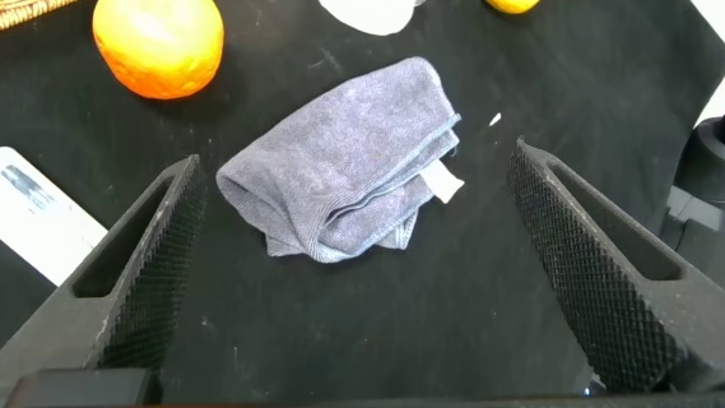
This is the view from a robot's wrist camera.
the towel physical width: 12cm
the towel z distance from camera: 28cm
